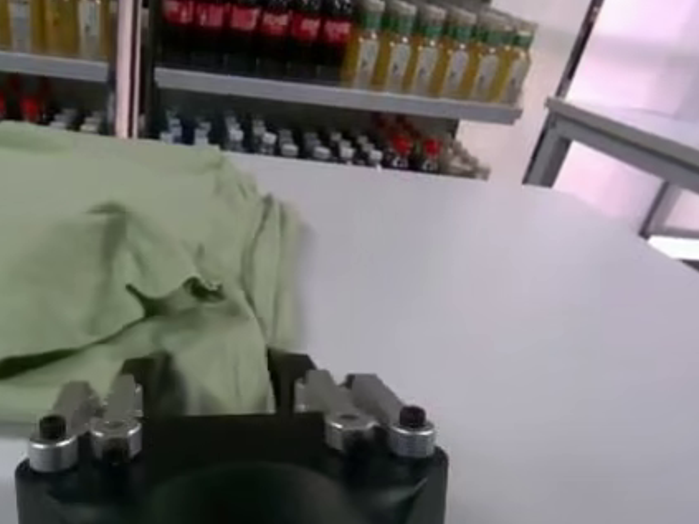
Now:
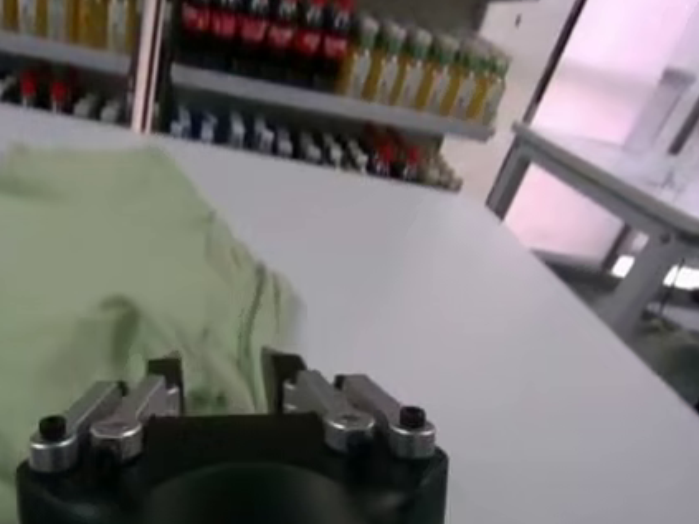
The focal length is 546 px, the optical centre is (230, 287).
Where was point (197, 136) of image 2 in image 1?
[190, 143]
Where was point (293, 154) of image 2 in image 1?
[298, 155]
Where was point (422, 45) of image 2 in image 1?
[434, 22]
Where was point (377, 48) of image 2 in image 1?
[384, 29]
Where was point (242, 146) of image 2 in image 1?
[241, 150]
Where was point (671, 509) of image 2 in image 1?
out of view
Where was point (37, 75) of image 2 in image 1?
[5, 93]
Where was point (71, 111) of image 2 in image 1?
[48, 125]
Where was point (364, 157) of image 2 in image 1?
[377, 153]
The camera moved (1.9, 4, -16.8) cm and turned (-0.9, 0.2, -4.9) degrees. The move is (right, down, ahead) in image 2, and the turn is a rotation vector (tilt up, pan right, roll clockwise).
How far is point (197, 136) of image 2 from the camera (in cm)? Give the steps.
Same point in image 1: (190, 143)
Lens distortion: small
Without the rotation = (190, 143) rotated by (0.9, -0.2, 4.9) degrees = (201, 131)
Shift in y = 131 - 136 = -5 px, too small to triangulate
Estimated depth ≈ 152.9 cm
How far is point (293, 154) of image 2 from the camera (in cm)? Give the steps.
Same point in image 1: (298, 155)
Lens distortion: small
Without the rotation = (298, 155) rotated by (0.9, -0.2, 4.9) degrees = (308, 152)
Shift in x = 308 - 293 = 15 px
Pixels from centre = 308 - 230 = 78 px
Depth = (focal length · move right - pixels from centre · move ahead) / shift = (546 · 1.9 - 78 · (-16.8)) / 15 = (1037.4 - (-1310.4)) / 15 = 2347.8 / 15 = 156.5 cm
